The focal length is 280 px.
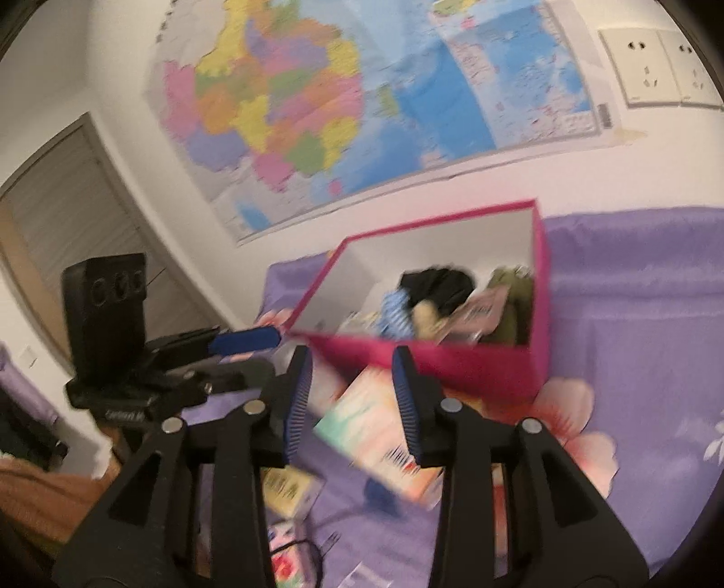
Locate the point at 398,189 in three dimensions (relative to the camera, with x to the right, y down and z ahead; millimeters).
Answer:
(70, -140, 388)

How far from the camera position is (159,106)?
1.790 feet

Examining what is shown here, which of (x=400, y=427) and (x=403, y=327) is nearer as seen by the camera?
(x=400, y=427)

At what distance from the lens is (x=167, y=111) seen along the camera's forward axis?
0.543 meters

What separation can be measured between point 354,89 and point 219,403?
22.02 inches

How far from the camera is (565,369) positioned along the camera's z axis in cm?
19.1

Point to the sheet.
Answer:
(634, 316)

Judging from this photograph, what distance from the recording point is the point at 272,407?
0.258ft

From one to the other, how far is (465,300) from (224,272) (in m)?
1.070

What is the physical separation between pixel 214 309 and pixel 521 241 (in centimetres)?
153.1

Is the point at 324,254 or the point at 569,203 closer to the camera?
the point at 569,203

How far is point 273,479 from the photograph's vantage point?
0.239m

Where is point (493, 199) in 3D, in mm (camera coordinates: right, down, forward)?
(184, -109, 314)

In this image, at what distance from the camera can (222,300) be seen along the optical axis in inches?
58.06

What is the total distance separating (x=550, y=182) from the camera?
0.250 m

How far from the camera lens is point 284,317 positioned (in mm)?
581

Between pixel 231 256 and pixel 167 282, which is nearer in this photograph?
pixel 231 256

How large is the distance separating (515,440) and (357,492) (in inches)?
8.48
